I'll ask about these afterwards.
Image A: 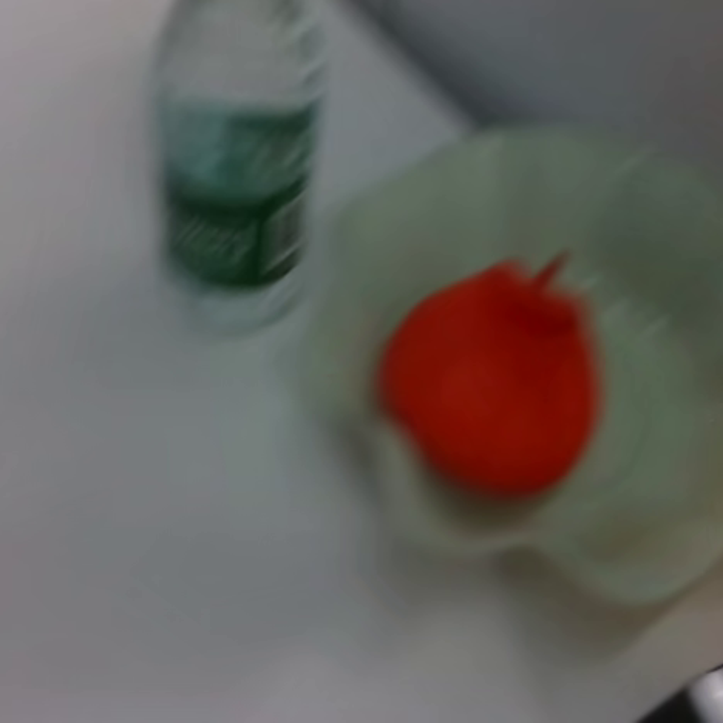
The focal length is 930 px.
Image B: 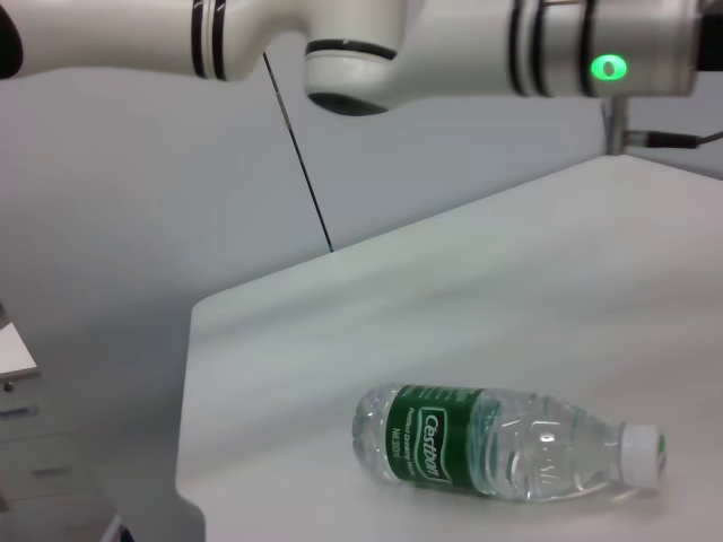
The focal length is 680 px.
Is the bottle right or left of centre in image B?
right

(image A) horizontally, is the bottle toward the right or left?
left

